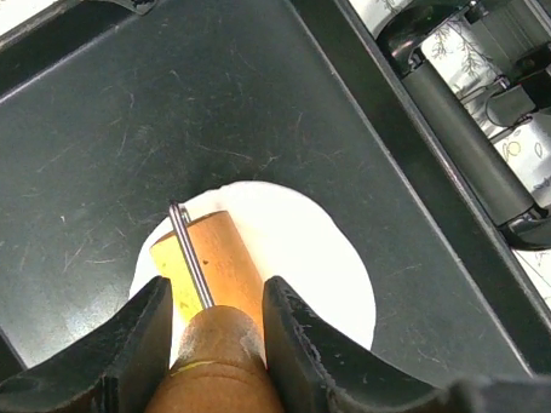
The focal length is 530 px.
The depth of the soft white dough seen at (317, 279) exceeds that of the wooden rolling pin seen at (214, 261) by 3.4 cm.
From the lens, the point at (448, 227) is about 27.4 cm away.
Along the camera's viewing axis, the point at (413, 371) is 27.6 cm out.
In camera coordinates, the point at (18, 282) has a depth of 24.2 cm.
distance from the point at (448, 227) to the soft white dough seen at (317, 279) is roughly 7.4 cm
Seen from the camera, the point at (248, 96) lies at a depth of 26.8 cm.
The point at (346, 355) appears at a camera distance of 9.0 cm.
